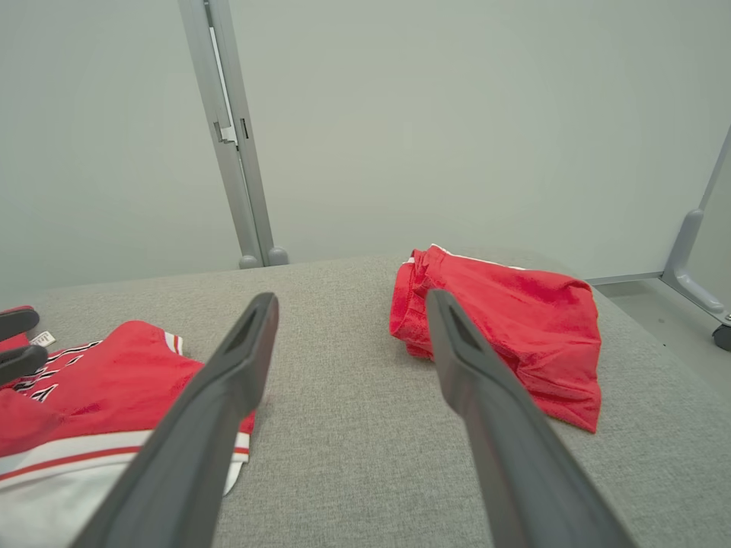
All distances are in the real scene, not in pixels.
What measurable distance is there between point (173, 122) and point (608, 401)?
694mm

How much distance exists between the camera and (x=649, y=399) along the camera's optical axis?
10.77 inches

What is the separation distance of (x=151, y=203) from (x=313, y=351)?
0.545 m

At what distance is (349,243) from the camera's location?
779 mm

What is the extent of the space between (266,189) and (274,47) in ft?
0.780

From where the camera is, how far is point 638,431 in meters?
0.249

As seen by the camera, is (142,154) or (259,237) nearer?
(142,154)

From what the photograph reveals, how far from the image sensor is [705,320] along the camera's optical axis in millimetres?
869

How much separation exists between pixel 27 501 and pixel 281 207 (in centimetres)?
60.5

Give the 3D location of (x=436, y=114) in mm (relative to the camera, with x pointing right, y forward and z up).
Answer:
(125, 670, 282)

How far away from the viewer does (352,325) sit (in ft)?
1.110

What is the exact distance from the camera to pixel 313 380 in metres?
0.281

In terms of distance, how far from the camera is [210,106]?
0.608 meters

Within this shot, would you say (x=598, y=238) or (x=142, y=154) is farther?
(x=598, y=238)

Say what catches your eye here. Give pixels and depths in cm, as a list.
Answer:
- garment (119, 380): 21.8 cm

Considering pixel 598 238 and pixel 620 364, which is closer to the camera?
pixel 620 364

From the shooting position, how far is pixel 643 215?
32.36 inches

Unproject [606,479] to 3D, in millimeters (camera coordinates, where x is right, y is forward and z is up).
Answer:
(140, 222, -119)
